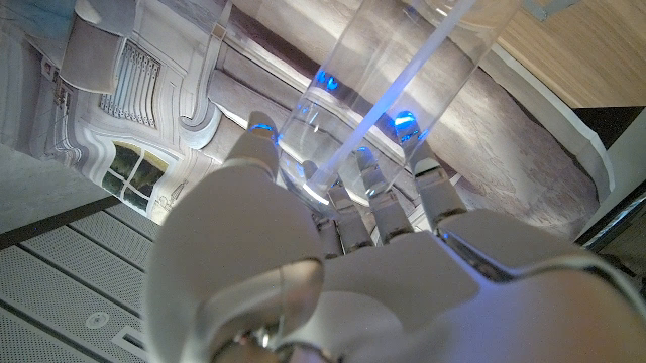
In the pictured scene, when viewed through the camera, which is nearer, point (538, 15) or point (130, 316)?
point (538, 15)

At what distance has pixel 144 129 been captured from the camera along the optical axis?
2.027ft

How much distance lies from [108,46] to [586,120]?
1087mm

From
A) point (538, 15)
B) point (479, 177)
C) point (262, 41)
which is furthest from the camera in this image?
point (479, 177)

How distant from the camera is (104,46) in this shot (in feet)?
1.754

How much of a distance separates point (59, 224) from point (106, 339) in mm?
708

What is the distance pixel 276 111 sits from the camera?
0.539 m

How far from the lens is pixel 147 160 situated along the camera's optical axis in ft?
2.344

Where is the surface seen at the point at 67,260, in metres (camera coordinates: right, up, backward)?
(-1.295, -0.315, -1.128)

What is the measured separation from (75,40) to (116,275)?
109.3cm

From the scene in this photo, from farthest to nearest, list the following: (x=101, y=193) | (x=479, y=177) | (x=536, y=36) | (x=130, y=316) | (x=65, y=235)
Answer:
(x=101, y=193)
(x=65, y=235)
(x=130, y=316)
(x=479, y=177)
(x=536, y=36)

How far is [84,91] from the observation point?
58.1 centimetres

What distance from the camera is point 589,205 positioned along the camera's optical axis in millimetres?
533

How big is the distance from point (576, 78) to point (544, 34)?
0.107 m

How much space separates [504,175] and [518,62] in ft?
0.718

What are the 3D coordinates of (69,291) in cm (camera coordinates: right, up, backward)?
(-118.5, -42.5, -104.1)

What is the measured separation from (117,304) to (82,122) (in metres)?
0.910

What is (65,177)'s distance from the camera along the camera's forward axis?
118.9 cm

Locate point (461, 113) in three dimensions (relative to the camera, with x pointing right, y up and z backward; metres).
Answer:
(0.293, 0.155, -0.476)

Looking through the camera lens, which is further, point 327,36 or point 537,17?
point 327,36

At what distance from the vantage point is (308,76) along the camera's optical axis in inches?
19.56

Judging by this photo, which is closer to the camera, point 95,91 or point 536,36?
point 536,36

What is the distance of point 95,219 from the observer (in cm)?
135.3
